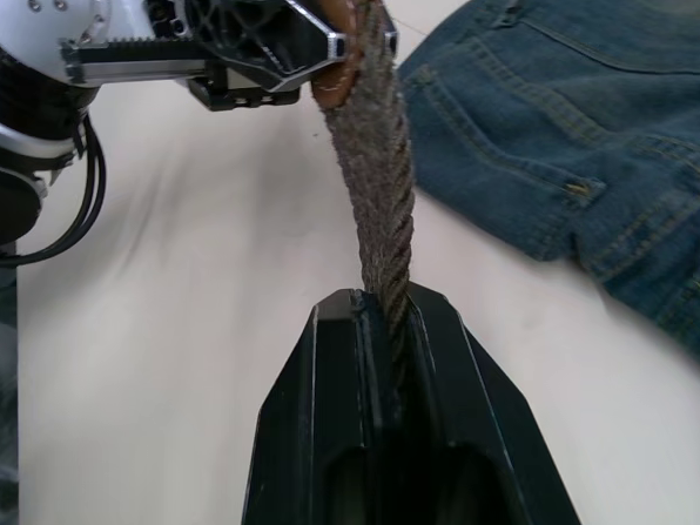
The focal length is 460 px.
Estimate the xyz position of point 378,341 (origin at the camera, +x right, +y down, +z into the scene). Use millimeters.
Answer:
(4, 12, 69)

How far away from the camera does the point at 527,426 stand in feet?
0.20

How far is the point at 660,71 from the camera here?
228 millimetres

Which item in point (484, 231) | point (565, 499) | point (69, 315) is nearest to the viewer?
point (565, 499)

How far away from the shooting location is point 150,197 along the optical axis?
359mm

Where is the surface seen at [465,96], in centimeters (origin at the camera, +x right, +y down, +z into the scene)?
(7.0, -10.1, 27.7)

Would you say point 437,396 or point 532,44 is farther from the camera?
point 532,44

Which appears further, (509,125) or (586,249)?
(509,125)

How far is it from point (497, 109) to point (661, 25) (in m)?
0.10

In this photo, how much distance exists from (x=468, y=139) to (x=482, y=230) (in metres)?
0.06

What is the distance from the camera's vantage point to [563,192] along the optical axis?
0.21m

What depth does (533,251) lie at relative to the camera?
0.21 meters

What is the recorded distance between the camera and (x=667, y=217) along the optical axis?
0.592 ft

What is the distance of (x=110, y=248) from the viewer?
1.125 ft

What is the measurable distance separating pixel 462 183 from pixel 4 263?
28.5cm

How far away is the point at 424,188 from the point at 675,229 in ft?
0.39

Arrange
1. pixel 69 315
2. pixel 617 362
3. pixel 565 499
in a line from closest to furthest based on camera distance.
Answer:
1. pixel 565 499
2. pixel 617 362
3. pixel 69 315

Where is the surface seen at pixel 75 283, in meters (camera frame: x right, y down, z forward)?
(-0.201, 0.015, 0.333)

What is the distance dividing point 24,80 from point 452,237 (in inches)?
8.74

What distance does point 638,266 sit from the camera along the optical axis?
184 mm

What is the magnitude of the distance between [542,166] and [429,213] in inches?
2.42

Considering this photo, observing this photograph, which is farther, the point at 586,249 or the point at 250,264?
the point at 250,264

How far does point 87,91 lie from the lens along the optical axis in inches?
9.32
